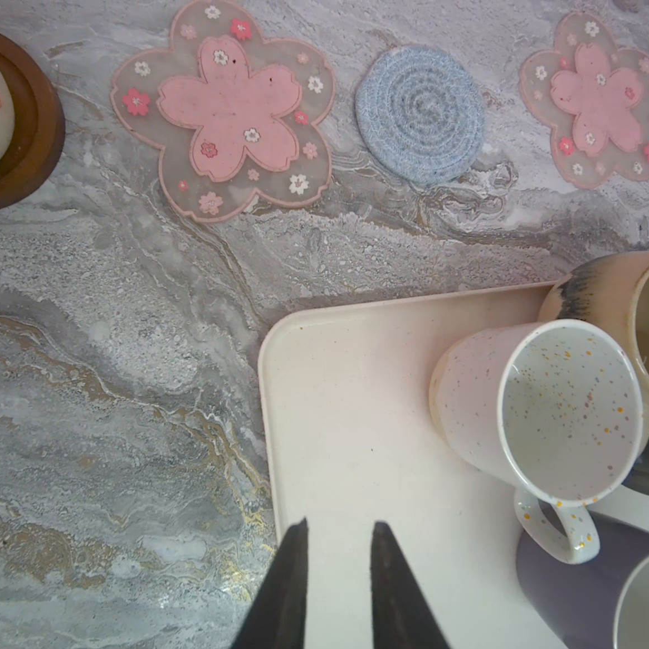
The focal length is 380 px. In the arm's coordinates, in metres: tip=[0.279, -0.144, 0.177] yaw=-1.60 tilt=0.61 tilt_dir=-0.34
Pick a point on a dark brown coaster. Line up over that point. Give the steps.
Dark brown coaster: at (35, 132)
Where the gripper would land: (284, 436)
Offset right in the picture ≈ -0.156 m
Offset up in the picture ≈ 0.179 m
Picture right, in the arm's axes = (cos(yaw), sin(yaw)) = (cos(-1.60), sin(-1.60)) = (-0.029, -1.000)
Picture up, in the arm's axes = (-sin(yaw), cos(yaw)) = (1.000, -0.029)
Move = offset right * picture right + offset up * picture up = -0.156 * (-0.029, -1.000) + 0.179 * (1.000, -0.029) = (0.184, 0.151) m
New position = tip + move = (0.279, -0.144) + (0.184, 0.151) = (0.463, 0.007) m
Distance to move = sqrt(0.184^2 + 0.151^2) = 0.238 m
Lined up before the move (within 0.02 m)? 0.238 >= 0.02, so no
